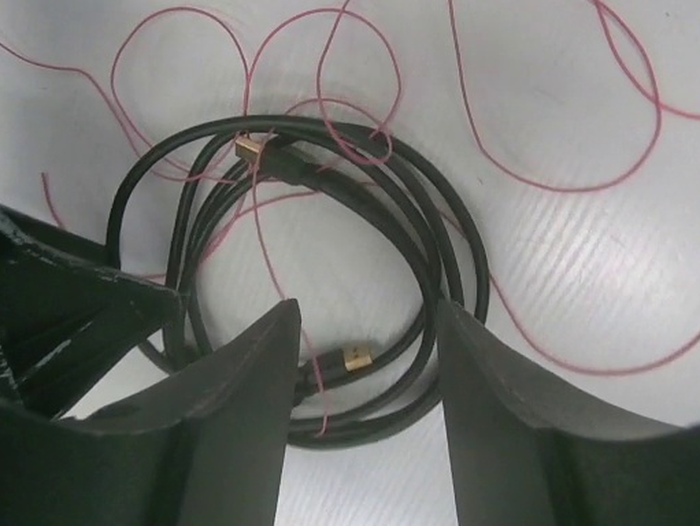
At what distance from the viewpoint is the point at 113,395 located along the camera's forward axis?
0.28m

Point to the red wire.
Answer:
(573, 188)

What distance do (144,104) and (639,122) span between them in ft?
0.71

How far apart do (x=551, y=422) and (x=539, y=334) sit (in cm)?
17.0

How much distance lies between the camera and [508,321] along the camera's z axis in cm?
23.1

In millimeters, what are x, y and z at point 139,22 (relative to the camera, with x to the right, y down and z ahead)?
(-97, -110, 247)

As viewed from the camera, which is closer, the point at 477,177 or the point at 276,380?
the point at 276,380

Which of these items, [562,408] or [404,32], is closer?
[562,408]

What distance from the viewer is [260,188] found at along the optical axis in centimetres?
24.7

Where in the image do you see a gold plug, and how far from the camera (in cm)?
(356, 359), 24.4 cm

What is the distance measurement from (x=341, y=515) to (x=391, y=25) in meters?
0.23

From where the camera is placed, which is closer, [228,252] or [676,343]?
[676,343]

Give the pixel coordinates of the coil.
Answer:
[323, 134]

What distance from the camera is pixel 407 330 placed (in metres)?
0.24

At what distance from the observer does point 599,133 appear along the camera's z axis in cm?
21.2

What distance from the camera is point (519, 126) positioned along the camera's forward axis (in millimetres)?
218

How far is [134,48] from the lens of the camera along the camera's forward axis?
0.817 ft

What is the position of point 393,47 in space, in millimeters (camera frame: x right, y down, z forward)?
(19, -91, 224)

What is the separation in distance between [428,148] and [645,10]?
9.9 centimetres

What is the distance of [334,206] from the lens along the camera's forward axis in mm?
241
